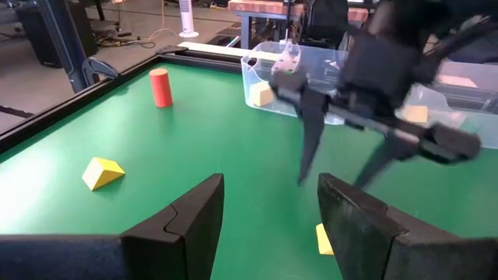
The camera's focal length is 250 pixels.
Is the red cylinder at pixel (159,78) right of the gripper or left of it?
Going by the photo, left.
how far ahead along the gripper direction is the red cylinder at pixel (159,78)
13.0 in ahead.
